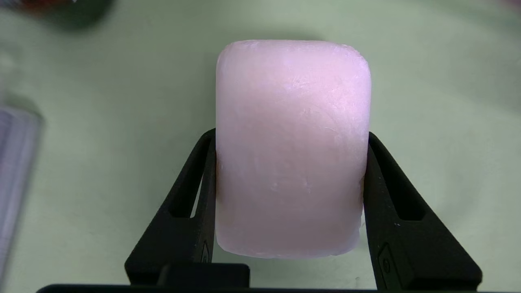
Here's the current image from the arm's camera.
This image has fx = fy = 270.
The picture puts the pale pink block at a depth of 11 centimeters.
The estimated length of the pale pink block is 9 centimeters.
Width-wise, the pale pink block comes in at 6 centimeters.
